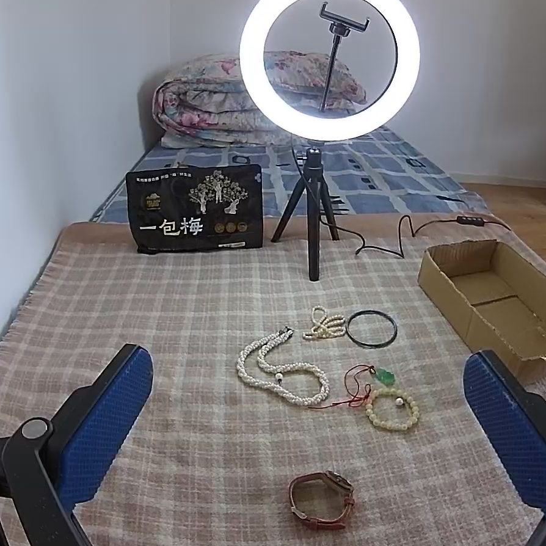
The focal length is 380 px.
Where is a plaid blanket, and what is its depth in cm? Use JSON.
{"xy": [189, 520], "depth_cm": 26.0}
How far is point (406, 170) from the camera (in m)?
1.17
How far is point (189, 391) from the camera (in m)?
0.39
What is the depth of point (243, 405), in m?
0.38
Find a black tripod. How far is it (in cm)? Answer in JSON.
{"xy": [311, 181], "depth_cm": 59.7}
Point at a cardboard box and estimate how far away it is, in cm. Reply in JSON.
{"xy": [494, 297], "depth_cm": 55.4}
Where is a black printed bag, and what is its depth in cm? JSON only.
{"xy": [179, 209], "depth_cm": 61.8}
